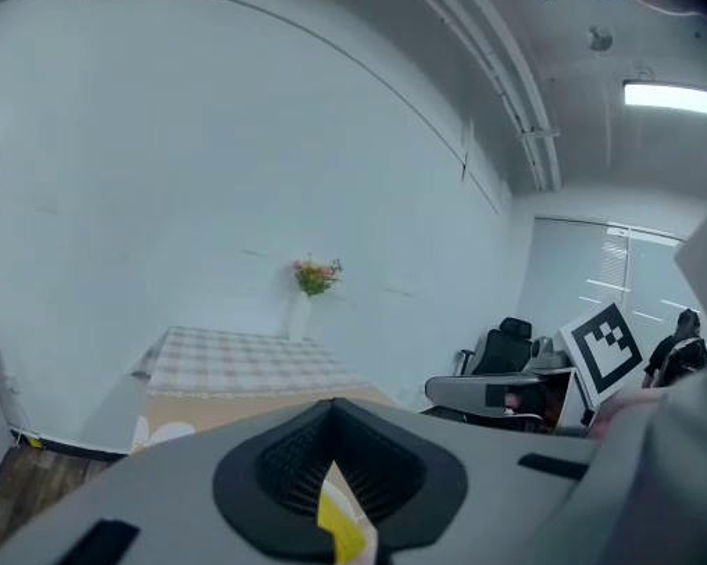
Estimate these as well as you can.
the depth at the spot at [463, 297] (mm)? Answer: 1737
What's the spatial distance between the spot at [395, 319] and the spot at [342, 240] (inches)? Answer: 23.3
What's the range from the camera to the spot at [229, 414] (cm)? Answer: 31.0
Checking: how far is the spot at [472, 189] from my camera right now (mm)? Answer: 1595
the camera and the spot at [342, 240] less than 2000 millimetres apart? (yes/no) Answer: yes
